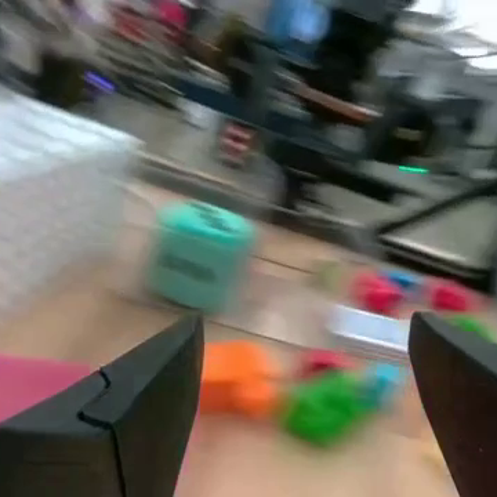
How far is the teal die at pixel (203, 247) away from the green block at pixel (326, 406)? Use millimeters. Roughly is fine.
Answer: 174 millimetres.
How do the teal die at pixel (203, 247) and the green block at pixel (326, 406) compare, which is closer to the camera?
Answer: The green block.
Compared to 40 millimetres, is the teal die at pixel (203, 247) wider? Yes or no?
Answer: Yes.
